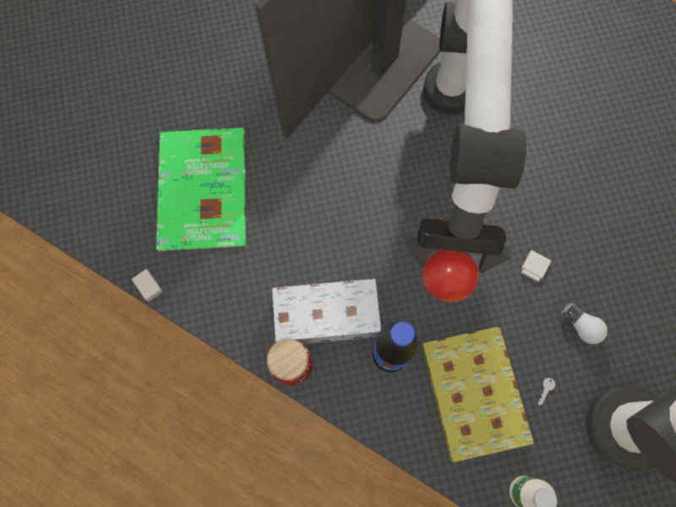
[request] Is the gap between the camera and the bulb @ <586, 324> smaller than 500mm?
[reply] No
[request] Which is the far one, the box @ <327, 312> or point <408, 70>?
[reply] Point <408, 70>, it's more distant.
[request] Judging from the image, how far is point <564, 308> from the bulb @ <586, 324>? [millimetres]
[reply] Looks like 46mm.
